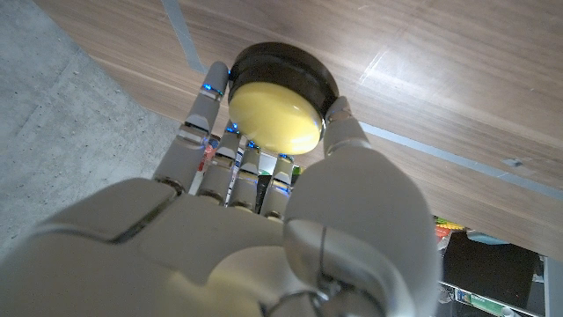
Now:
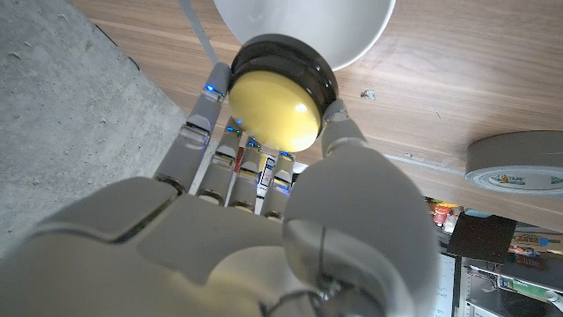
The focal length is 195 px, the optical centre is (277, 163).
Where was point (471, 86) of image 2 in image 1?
out of view
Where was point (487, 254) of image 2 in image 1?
[500, 293]
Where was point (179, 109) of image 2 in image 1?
[55, 25]
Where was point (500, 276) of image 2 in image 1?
[458, 290]
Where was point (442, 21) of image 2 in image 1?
out of view
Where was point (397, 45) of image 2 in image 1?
out of view
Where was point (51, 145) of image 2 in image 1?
out of view
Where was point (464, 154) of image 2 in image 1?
out of view
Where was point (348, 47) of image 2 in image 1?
out of view
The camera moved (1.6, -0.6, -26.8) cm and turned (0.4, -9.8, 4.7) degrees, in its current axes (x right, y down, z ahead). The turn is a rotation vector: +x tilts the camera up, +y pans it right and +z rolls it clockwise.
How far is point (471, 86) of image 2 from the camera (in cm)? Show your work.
Same point in image 1: out of view, so can't triangulate
Depth ≈ 24.1 cm
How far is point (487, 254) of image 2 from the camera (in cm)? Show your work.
Same point in image 1: (500, 293)
Lens distortion: small, but non-square pixels can throw off triangulation
Depth ≈ 74.3 cm
